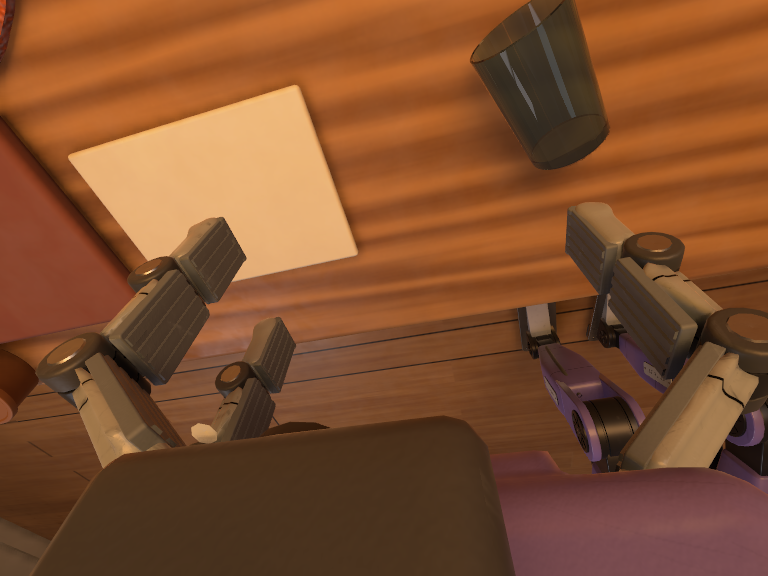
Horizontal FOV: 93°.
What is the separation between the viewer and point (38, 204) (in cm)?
33.0

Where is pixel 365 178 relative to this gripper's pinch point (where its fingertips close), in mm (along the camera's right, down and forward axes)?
(-26, -88, 176)

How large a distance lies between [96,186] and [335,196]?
21.9cm

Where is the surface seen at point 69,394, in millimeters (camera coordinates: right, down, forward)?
(-75, 25, 87)

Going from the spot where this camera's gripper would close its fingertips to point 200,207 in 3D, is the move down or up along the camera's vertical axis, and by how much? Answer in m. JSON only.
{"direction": "up", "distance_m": 0.064}

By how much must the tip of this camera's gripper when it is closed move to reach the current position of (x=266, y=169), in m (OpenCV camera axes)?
(-0.112, -0.092, 0.165)

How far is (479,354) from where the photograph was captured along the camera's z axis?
1.134 meters

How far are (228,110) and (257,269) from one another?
0.154 metres

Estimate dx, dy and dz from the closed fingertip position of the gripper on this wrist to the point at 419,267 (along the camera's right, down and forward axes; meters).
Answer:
(0.029, -0.010, 0.233)

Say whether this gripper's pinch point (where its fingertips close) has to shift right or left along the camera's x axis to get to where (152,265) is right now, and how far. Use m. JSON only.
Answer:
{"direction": "left", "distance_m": 0.083}

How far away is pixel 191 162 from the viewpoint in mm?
317

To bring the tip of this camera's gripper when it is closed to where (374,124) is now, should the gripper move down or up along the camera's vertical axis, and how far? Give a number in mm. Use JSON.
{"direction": "up", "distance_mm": 124}

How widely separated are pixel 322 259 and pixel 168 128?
17.0cm

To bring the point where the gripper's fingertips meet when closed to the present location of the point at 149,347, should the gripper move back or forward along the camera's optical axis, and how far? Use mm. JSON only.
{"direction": "back", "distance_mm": 56}

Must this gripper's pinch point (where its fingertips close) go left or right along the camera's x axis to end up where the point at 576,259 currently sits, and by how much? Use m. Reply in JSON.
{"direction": "right", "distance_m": 0.063}

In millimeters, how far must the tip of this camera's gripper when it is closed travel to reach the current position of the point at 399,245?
220

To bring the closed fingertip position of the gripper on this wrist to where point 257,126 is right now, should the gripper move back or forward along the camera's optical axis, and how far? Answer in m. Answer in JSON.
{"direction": "forward", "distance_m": 0.143}

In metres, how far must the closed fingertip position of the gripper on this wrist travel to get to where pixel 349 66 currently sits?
0.202

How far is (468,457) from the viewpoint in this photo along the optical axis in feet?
0.075

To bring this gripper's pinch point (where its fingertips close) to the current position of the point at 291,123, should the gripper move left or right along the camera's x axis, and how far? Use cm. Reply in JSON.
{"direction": "left", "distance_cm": 8.4}
